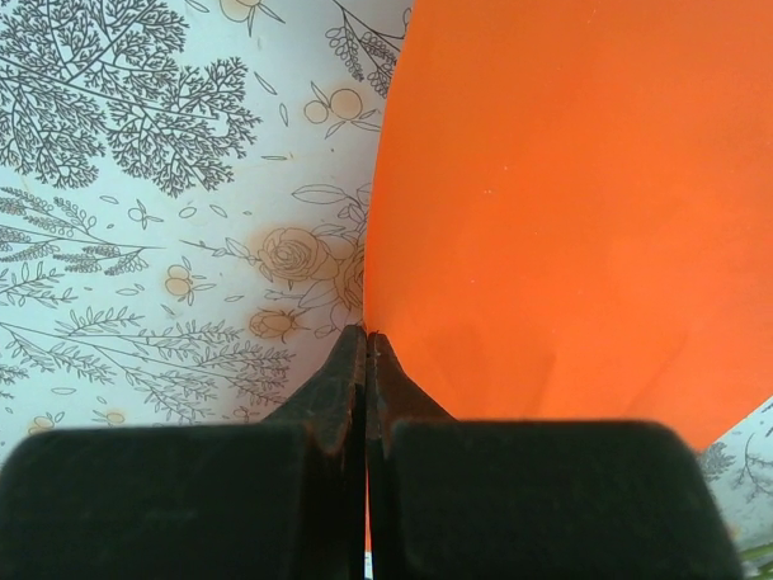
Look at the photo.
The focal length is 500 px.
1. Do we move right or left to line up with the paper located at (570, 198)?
Right!
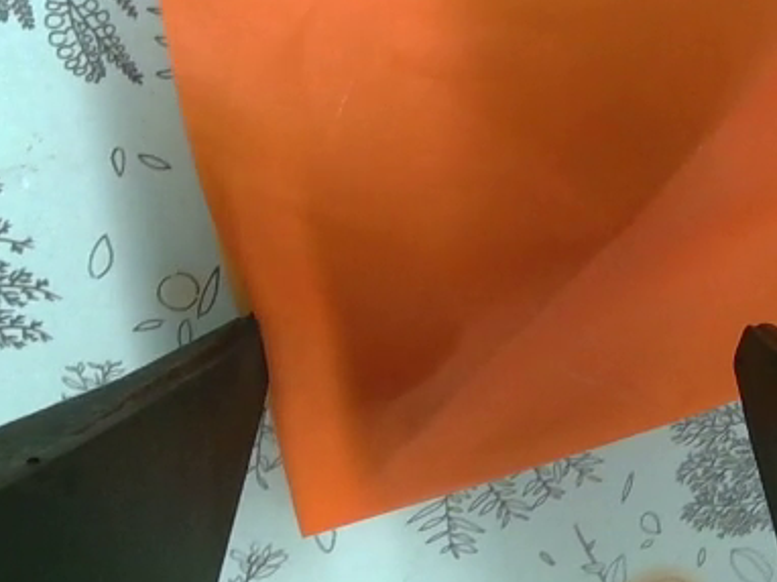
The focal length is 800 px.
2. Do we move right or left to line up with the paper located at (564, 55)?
Right!
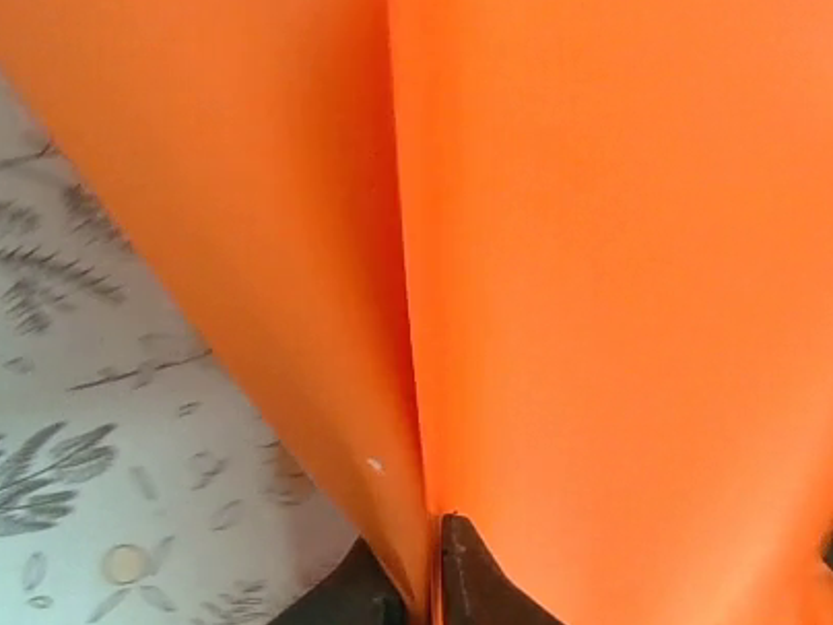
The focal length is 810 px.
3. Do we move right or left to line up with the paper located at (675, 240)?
Right!
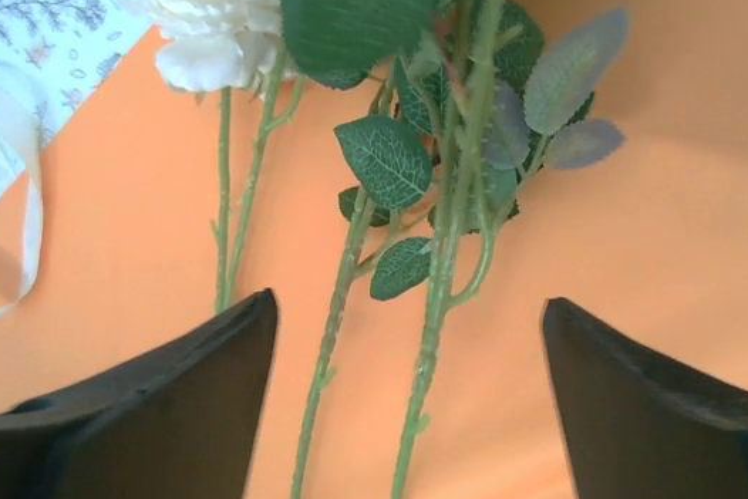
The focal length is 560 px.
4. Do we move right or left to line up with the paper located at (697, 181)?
Right!
